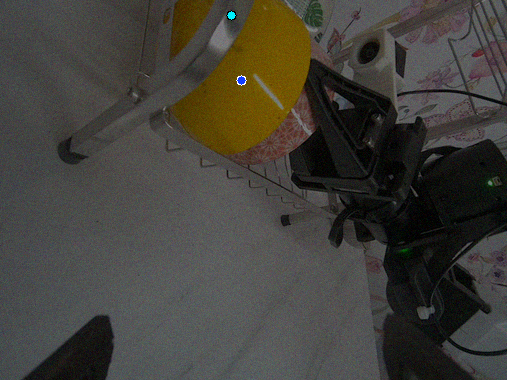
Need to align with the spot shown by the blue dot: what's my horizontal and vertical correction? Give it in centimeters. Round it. left by 0, up by 6
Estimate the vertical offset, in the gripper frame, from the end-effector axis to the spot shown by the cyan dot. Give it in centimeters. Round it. up by 9
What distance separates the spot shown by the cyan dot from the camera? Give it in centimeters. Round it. 12
